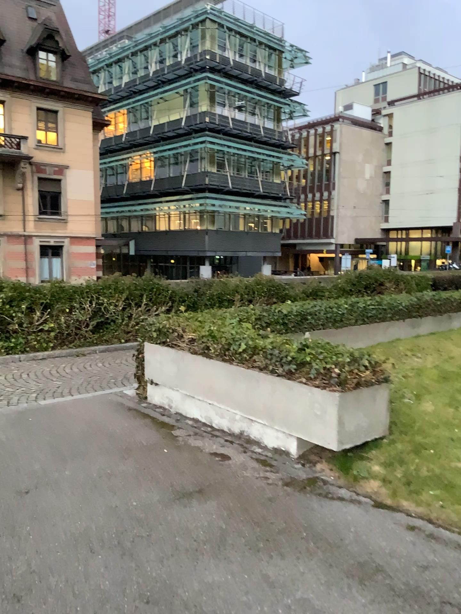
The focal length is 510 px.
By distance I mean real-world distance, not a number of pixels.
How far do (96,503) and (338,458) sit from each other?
1748 mm

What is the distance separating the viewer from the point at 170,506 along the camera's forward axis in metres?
3.16

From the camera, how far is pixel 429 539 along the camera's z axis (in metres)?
2.71

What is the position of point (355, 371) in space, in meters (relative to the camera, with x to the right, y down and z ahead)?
(0.94, 0.54, 3.81)

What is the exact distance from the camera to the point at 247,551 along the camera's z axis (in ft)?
8.69

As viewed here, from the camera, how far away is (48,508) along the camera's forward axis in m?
3.14

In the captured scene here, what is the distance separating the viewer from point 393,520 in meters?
2.92

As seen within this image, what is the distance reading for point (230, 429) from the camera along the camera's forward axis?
4605 millimetres

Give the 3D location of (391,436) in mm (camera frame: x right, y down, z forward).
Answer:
(1268, 1069, 3996)

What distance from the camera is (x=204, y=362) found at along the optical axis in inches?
189

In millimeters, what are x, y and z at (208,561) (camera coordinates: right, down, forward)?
(-104, 1316, 2568)

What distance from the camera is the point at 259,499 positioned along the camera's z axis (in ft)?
10.6

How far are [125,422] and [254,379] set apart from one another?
1.43 meters

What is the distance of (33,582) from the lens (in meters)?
2.42

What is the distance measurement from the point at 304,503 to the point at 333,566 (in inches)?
26.2
